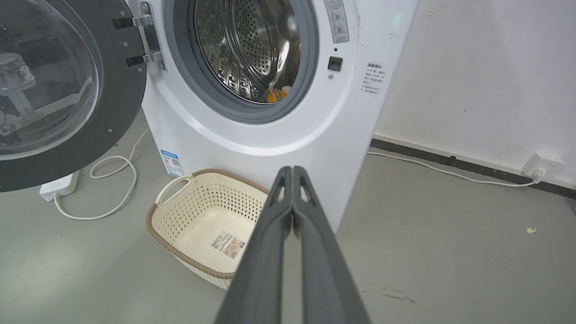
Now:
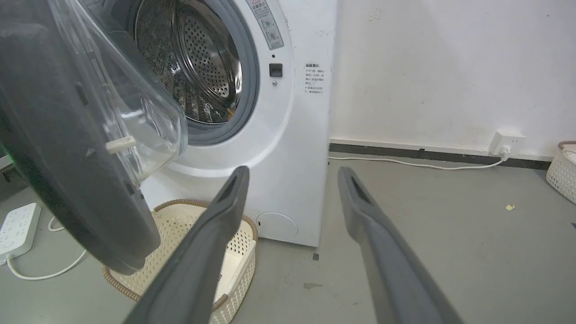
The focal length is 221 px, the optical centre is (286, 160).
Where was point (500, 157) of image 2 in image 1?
[532, 179]
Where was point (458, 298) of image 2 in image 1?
[462, 306]
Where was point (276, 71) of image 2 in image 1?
[335, 65]
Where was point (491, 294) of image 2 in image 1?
[494, 309]
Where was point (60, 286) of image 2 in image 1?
[100, 229]
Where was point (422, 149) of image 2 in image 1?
[453, 157]
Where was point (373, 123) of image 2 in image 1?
[409, 122]
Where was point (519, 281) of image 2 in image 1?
[523, 301]
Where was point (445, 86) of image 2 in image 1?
[493, 97]
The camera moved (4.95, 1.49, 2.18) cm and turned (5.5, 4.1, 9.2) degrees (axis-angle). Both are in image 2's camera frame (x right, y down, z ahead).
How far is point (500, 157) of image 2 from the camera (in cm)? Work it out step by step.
In image 1: (532, 179)
Lens distortion: too large to triangulate
Estimated depth ~ 86.1 cm
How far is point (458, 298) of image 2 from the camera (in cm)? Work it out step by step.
In image 1: (462, 306)
Lens distortion: too large to triangulate
Estimated depth ~ 50.1 cm
